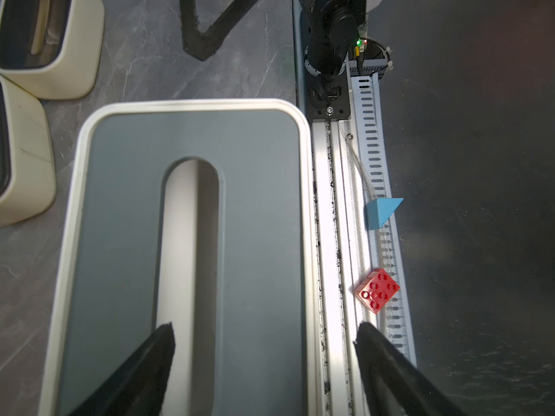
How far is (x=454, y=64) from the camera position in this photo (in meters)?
0.403

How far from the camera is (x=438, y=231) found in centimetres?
35.4

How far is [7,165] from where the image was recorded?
0.962 ft

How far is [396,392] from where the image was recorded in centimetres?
7.3

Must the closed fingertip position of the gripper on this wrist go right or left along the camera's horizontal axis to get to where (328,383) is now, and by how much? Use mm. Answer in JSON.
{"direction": "right", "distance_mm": 72}

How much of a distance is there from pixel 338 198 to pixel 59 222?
0.437 m

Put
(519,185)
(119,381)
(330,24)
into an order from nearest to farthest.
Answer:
(119,381) < (330,24) < (519,185)

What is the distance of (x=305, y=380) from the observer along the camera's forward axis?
0.344 feet

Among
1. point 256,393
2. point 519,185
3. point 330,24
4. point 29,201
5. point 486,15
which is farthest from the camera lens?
point 486,15

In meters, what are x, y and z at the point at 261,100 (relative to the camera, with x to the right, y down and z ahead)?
(-0.009, -0.055, 0.126)

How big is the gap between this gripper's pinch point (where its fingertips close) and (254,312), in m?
0.015

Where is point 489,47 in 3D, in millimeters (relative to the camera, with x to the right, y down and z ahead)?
(358, -254, 408)

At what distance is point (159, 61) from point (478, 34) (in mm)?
555

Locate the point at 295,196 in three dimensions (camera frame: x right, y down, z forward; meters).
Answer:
(0.009, -0.006, 0.119)

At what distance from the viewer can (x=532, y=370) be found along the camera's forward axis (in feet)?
1.064

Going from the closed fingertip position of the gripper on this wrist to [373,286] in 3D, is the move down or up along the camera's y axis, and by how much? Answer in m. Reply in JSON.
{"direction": "down", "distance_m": 0.050}

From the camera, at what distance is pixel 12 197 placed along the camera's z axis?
0.295 m

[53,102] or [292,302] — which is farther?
[53,102]

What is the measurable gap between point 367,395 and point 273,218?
0.077 metres

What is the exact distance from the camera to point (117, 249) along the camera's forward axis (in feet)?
0.367

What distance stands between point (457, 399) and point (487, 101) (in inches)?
16.34

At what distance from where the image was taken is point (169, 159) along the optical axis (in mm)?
120

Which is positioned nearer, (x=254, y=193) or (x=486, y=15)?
(x=254, y=193)

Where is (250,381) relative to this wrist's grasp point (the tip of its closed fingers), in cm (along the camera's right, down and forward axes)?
(-0.8, 2.4, 0.9)

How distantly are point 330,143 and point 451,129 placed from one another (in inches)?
7.57

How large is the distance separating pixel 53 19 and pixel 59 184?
24.3cm

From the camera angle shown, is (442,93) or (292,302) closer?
(292,302)
